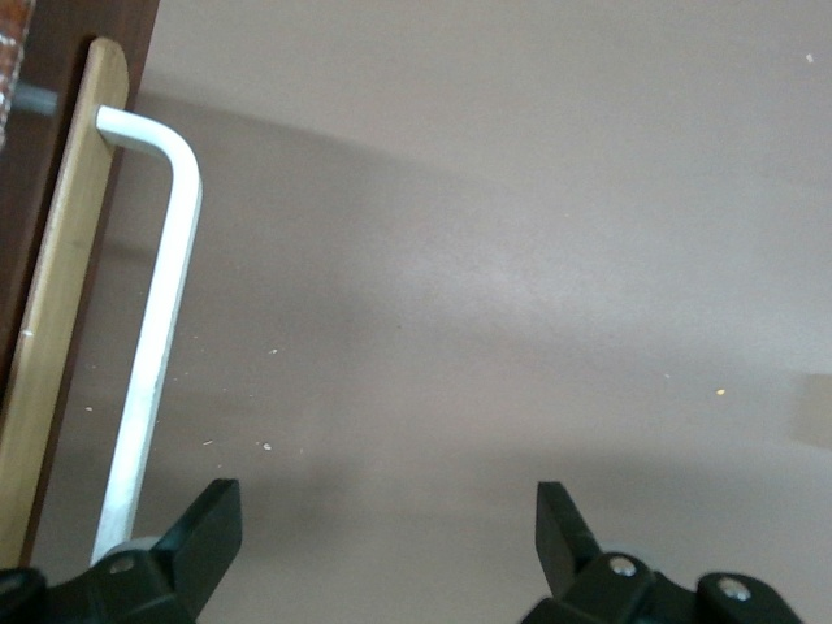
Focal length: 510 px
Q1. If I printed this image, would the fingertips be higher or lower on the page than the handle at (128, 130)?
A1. lower

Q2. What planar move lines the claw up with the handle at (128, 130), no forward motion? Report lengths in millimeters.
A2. 80 millimetres to the left, 120 millimetres up

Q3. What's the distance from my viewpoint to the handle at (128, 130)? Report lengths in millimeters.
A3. ~154 millimetres

